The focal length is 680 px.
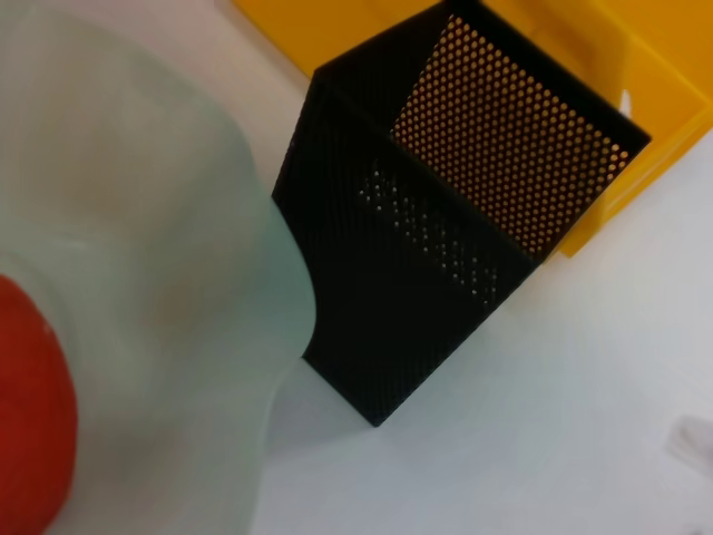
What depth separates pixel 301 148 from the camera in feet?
0.637

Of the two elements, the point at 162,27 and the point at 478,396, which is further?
the point at 162,27

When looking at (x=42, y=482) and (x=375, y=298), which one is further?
(x=375, y=298)

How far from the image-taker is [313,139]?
0.623 ft

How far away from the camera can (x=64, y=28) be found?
0.768ft

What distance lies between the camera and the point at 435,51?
0.240 metres

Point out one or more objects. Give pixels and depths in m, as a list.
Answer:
- plate (146, 278): 0.239 m

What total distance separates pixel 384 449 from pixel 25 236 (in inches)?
5.89

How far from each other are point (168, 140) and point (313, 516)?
0.137m

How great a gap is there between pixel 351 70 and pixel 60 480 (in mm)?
141

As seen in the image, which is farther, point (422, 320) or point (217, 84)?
point (217, 84)

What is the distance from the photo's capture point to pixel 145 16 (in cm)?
32.4

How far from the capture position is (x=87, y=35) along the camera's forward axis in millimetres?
236

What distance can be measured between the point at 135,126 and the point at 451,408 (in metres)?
0.158

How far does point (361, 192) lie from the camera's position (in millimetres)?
189

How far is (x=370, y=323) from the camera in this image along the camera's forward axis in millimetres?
214

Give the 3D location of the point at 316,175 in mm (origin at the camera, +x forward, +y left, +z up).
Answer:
(196, 9, 28)

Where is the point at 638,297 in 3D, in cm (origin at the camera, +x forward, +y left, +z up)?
(33.6, -14.2, -1.3)
